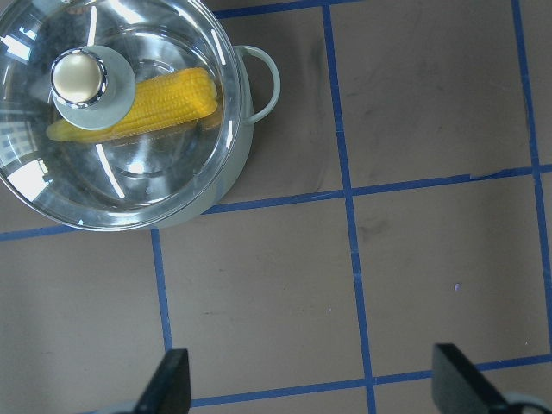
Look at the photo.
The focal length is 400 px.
TCP lateral offset to the lid at (78, 59) (cm; use signs: + is right): -16.0
the corn at (177, 98) left/right from fingers (cm; count right as positive): -11.2
